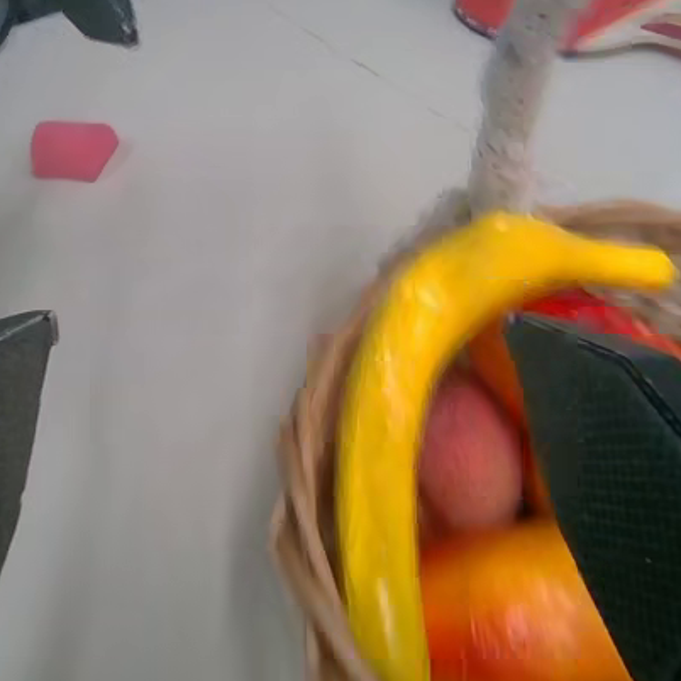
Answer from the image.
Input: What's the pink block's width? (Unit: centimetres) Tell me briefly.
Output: Around 5.4 cm, I'd say.
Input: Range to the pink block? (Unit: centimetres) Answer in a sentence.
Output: I'd estimate 45.0 cm.
